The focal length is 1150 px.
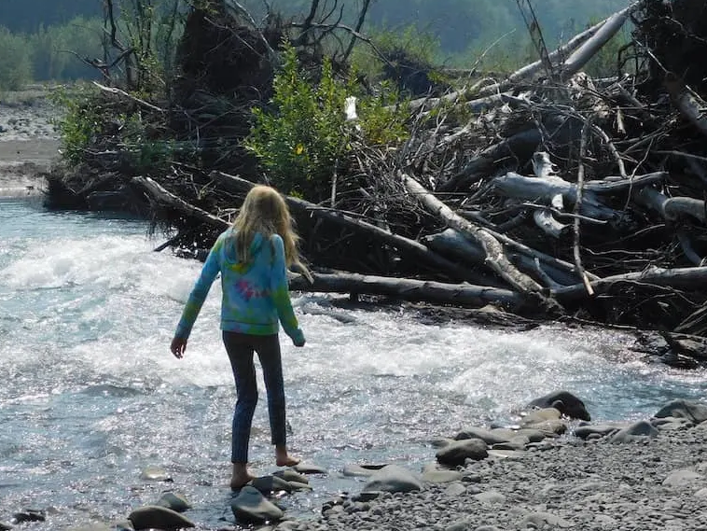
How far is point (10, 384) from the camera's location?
376 inches

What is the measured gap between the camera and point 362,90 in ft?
63.4

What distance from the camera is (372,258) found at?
550 inches

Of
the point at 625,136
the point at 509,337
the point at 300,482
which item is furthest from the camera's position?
the point at 625,136

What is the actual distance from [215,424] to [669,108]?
7.46 metres

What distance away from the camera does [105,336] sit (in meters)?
11.4

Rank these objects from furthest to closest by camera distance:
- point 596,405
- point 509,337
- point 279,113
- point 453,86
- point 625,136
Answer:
point 279,113 > point 453,86 > point 625,136 > point 509,337 > point 596,405

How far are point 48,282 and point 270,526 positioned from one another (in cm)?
946

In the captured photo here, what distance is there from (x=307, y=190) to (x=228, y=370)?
18.0ft

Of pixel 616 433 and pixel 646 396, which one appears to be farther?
pixel 646 396

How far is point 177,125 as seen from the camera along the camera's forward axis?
20.3 m

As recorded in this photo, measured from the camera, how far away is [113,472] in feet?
23.7

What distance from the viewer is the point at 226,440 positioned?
25.8ft

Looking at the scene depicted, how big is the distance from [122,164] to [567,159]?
30.3 ft

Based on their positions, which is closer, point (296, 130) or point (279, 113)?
point (296, 130)

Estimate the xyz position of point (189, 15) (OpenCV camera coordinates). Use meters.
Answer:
(-2.98, -4.55, 20.97)

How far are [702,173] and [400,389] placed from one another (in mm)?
4897

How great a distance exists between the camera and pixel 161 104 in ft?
69.2

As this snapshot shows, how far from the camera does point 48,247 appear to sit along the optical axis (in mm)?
17443

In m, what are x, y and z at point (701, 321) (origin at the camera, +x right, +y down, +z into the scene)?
(3.10, 0.50, 10.18)

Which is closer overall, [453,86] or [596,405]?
[596,405]

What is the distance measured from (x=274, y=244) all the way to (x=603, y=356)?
436cm

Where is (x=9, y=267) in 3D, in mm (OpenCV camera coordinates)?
(-4714, 24, 15927)
